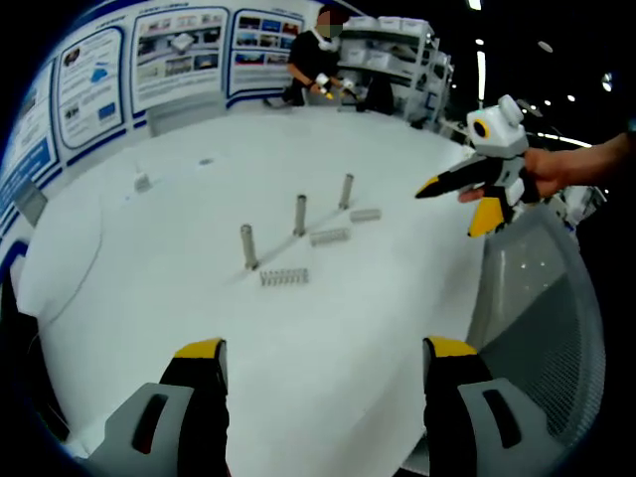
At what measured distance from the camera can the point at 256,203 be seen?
1.051 ft

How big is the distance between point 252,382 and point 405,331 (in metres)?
0.15

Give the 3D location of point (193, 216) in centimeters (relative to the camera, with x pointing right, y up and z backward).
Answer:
(-19.8, 4.2, -28.1)

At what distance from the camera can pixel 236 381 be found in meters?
0.14

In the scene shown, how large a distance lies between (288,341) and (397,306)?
0.12 metres

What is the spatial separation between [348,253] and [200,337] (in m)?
0.20

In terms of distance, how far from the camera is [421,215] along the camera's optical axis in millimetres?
358

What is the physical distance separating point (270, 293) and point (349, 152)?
0.47 m

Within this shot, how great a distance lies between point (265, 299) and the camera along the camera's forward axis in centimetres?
20.3

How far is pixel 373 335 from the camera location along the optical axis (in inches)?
7.40

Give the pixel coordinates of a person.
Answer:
(318, 60)

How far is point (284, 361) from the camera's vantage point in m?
0.16

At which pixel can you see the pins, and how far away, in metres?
(300, 215), 0.255 metres

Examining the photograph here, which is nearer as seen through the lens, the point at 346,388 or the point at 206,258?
the point at 346,388

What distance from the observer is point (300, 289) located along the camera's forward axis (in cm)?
21.8

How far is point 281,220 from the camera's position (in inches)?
11.71

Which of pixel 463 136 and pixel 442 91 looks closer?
pixel 442 91

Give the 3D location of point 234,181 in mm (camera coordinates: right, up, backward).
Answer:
(-166, 117, -364)
